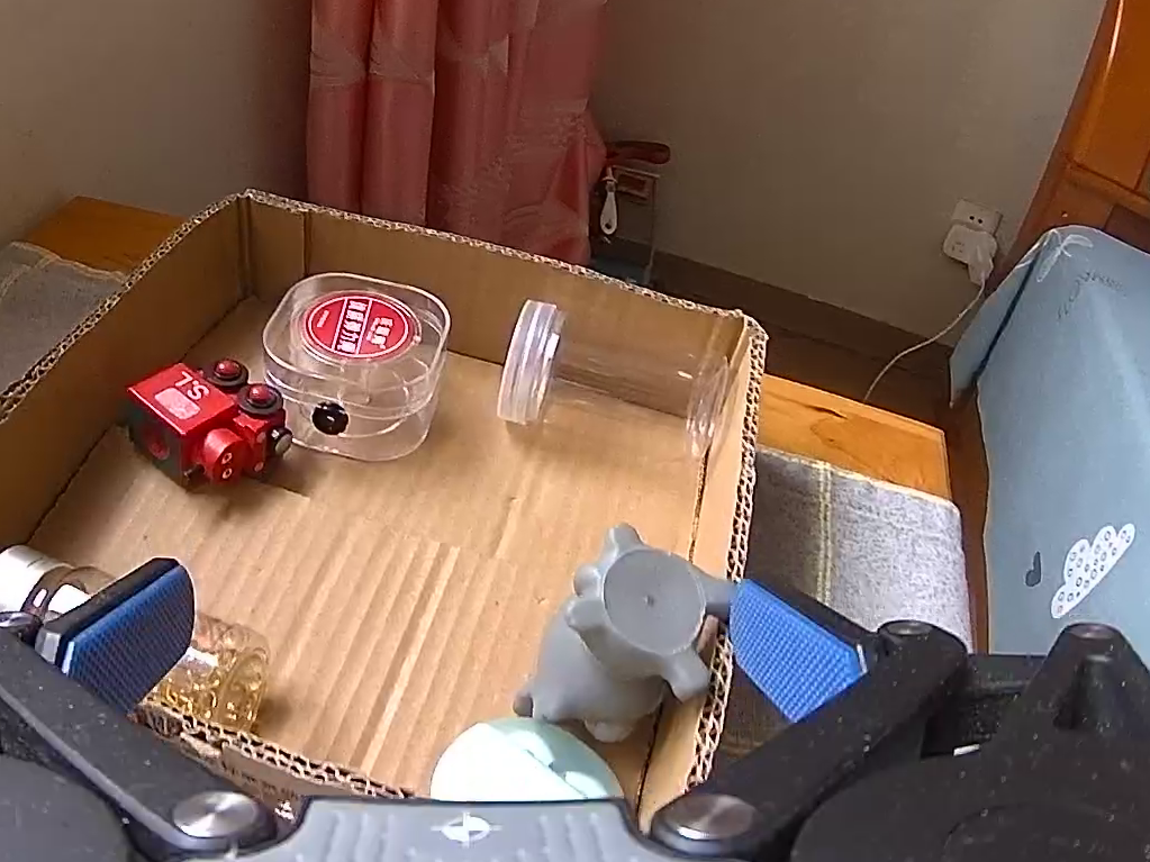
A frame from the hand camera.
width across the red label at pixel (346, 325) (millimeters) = 48
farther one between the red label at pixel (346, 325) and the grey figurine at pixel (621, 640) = red label
